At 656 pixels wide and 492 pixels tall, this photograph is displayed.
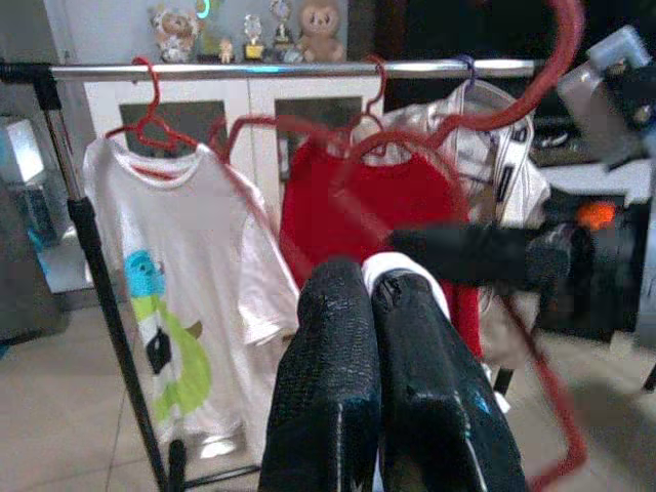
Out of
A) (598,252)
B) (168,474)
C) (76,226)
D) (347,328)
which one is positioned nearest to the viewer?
(347,328)

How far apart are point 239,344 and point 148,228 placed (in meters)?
0.219

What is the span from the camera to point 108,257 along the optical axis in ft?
2.067

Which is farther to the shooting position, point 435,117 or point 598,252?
point 435,117

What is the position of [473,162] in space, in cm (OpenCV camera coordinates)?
(22.5, -13.2, 66.3)

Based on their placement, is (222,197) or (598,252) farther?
(222,197)

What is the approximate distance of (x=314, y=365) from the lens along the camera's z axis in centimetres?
6.3

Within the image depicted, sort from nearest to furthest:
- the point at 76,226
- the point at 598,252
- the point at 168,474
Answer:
the point at 598,252
the point at 76,226
the point at 168,474

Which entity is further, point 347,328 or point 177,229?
point 177,229

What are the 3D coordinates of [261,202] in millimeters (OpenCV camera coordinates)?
(-84, -51, 500)

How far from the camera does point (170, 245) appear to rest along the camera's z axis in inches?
23.96

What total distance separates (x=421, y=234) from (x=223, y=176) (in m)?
0.381

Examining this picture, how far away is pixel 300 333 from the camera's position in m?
0.072

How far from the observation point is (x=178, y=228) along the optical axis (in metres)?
0.592

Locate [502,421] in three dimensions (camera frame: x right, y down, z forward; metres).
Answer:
(0.025, 0.026, 0.061)

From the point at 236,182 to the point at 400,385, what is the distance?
1.596 feet

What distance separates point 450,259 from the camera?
0.190 metres

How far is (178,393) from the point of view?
2.350 ft

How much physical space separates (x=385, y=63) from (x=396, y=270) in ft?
1.842

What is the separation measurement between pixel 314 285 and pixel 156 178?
0.554 m

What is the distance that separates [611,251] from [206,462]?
1.035 m

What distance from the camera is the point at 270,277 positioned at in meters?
0.528

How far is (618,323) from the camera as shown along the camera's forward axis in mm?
162
